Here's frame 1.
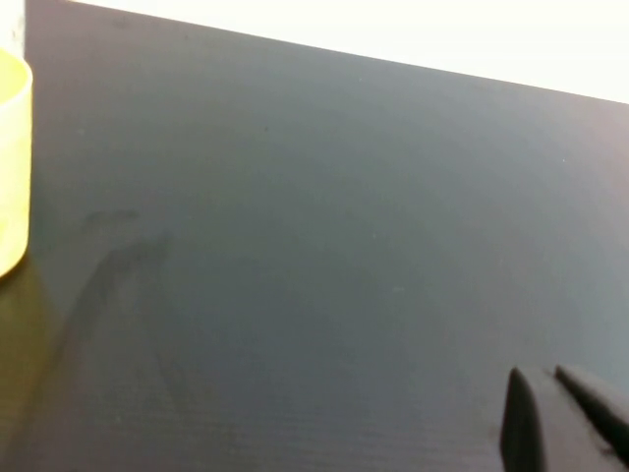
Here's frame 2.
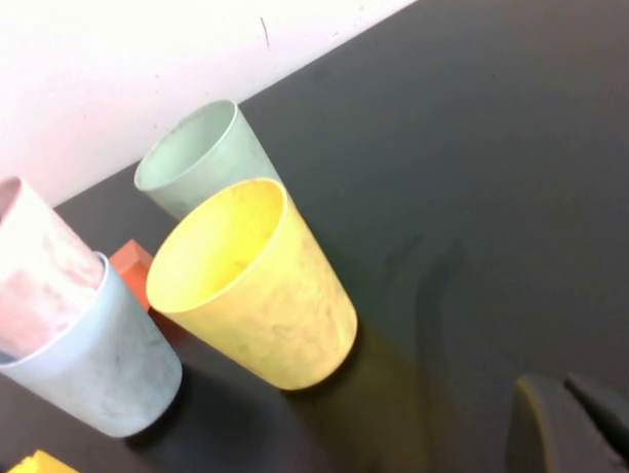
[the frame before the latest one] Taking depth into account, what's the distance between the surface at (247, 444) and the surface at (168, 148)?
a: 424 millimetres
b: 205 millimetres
b
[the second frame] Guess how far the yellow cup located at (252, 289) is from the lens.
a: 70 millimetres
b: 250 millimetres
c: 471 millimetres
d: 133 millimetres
b
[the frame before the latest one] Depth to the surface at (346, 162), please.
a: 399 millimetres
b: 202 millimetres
a
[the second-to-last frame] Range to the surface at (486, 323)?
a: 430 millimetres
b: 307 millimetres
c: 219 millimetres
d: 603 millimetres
b
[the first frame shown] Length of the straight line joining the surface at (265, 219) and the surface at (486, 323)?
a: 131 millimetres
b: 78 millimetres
a
